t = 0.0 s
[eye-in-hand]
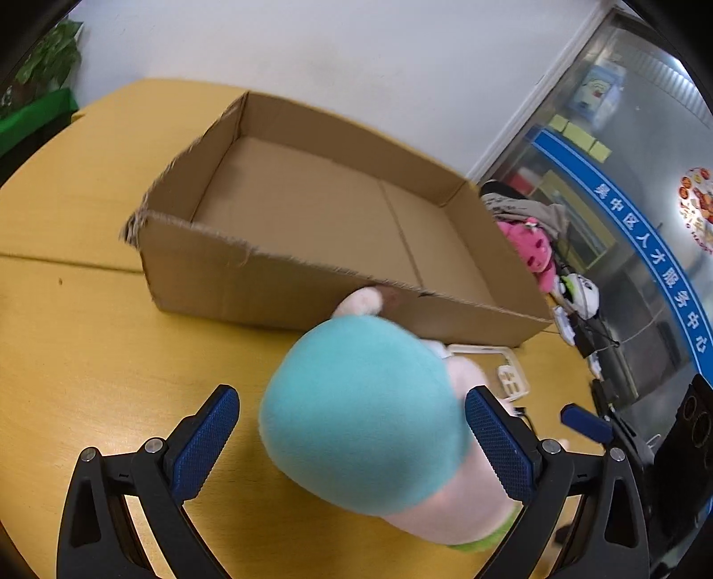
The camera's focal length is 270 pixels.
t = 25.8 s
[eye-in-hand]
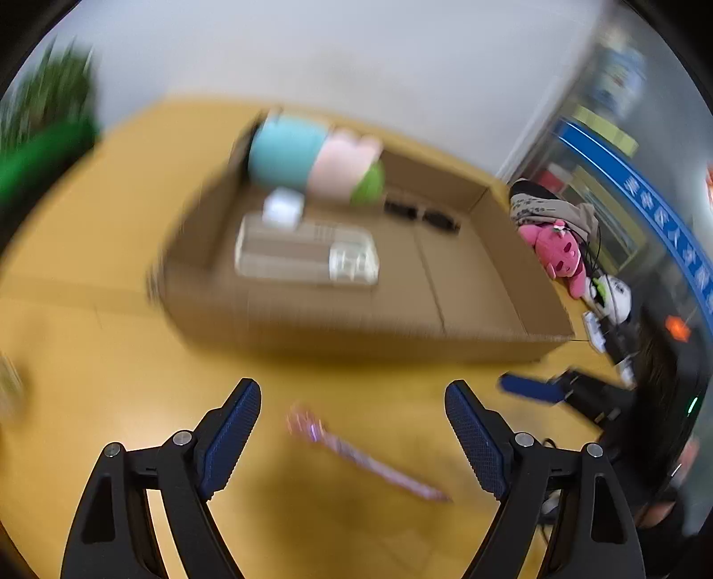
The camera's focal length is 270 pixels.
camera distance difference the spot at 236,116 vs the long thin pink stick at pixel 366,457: 0.32 m.
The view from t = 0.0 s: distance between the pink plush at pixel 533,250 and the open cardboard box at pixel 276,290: 0.64 m.
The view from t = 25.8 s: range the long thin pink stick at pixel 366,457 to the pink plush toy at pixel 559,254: 0.61 m.
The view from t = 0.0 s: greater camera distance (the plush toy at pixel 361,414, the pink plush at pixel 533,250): The pink plush.
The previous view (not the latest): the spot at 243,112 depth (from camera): 0.29 m.
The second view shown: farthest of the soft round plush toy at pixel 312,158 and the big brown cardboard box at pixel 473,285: The big brown cardboard box.
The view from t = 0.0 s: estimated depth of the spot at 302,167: 0.34 m.
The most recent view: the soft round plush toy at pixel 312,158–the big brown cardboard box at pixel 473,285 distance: 0.28 m.
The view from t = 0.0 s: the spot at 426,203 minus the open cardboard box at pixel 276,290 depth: 0.34 m.
